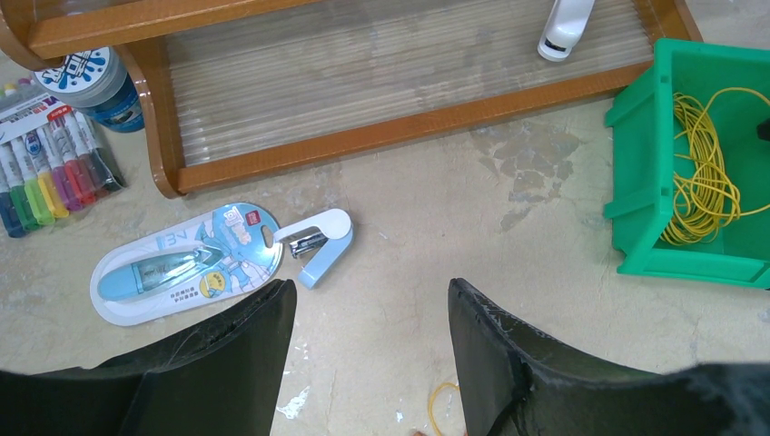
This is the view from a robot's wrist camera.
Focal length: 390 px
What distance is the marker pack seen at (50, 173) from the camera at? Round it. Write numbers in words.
thirty-four centimetres

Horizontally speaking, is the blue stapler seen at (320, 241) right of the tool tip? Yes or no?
no

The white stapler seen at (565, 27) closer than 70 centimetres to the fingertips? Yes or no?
yes

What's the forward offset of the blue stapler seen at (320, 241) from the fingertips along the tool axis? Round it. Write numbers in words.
thirteen centimetres

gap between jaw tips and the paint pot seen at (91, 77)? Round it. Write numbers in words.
thirty centimetres

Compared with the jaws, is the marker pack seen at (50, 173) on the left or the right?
left

